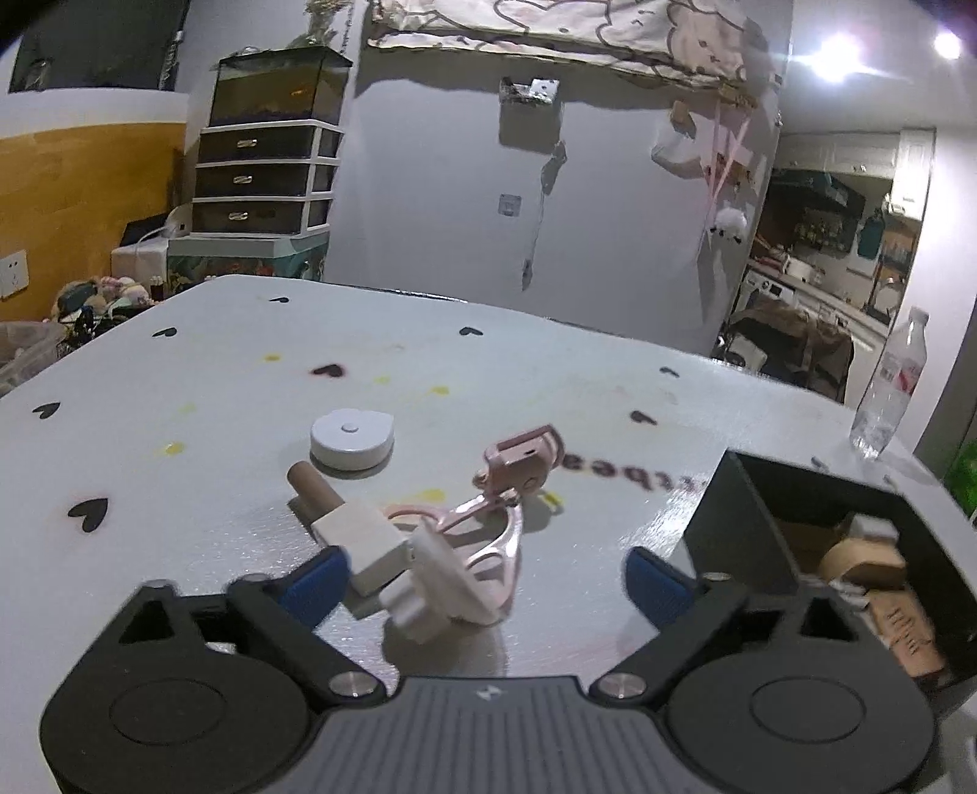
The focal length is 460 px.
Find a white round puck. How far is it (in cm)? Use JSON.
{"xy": [353, 438], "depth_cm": 27.3}
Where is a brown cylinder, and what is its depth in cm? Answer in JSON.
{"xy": [315, 488], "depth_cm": 22.4}
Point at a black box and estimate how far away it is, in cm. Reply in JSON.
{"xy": [721, 538], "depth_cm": 22.7}
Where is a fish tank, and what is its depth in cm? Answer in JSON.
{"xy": [277, 94], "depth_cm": 73.4}
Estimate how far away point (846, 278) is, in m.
2.136
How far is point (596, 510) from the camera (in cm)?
28.6
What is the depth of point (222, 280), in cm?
56.5
